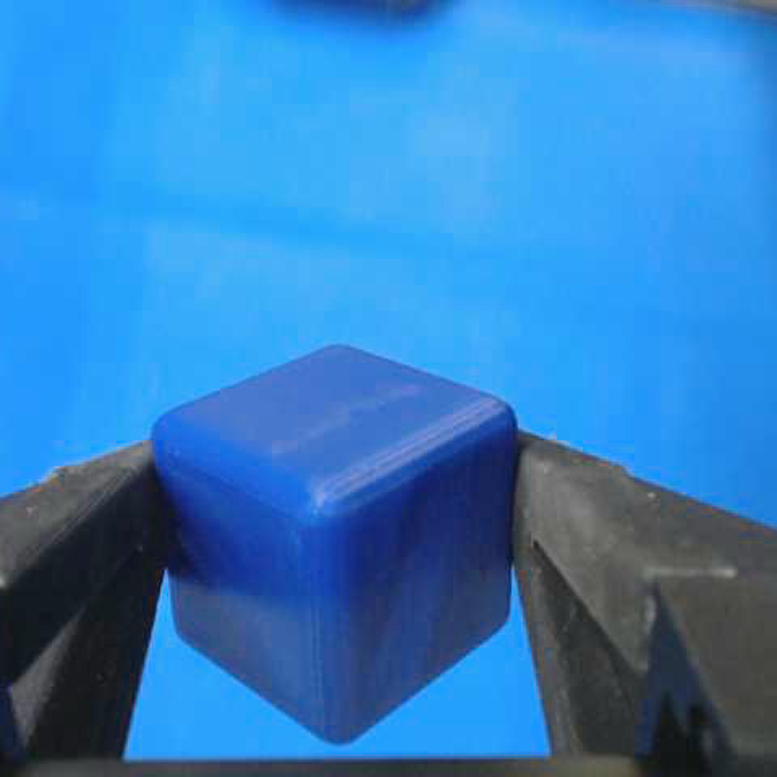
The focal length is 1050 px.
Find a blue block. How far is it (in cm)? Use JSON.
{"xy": [340, 484], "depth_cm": 12.3}
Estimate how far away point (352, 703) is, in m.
0.133
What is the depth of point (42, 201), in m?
0.514
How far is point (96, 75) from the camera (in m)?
0.558
